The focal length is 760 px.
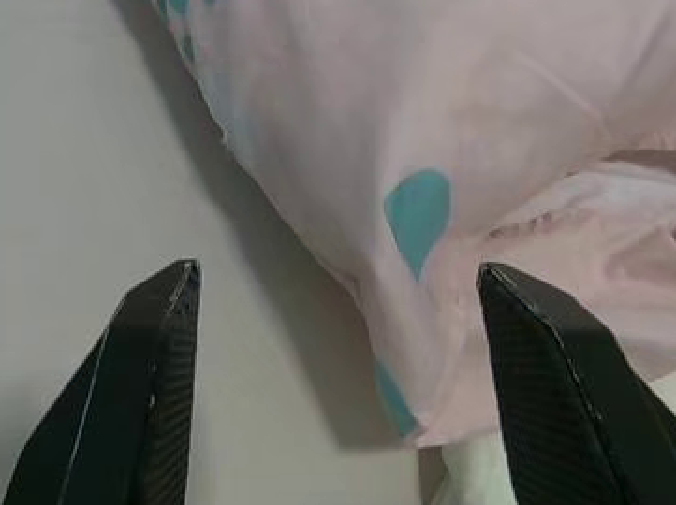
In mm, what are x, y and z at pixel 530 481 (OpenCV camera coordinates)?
(24, 28, 96)

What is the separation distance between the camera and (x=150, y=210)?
357 mm

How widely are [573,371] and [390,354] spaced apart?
185 mm

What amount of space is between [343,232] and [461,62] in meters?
0.07

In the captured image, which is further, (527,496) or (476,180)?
(476,180)

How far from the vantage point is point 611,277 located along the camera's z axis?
325 millimetres

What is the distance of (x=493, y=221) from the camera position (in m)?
0.30

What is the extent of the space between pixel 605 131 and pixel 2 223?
273 mm

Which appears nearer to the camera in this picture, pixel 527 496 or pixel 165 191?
pixel 527 496

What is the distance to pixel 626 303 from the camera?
12.60 inches

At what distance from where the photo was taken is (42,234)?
34.7 cm

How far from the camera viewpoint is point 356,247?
264mm

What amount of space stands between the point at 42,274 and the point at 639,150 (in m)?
0.28

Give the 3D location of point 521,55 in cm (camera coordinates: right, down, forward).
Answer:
(6.8, -7.3, 27.5)

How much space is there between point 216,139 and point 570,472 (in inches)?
12.33

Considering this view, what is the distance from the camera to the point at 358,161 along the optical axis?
0.858 feet

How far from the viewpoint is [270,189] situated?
0.31 m

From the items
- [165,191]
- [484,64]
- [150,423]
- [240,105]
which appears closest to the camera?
[150,423]

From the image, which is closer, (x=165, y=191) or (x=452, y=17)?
(x=452, y=17)

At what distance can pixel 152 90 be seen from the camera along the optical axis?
0.38 metres

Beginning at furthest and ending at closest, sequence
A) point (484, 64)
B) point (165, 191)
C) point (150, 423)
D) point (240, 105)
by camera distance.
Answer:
point (165, 191) > point (240, 105) > point (484, 64) > point (150, 423)

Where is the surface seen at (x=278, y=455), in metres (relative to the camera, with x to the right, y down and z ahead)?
(-0.025, 0.085, 0.323)
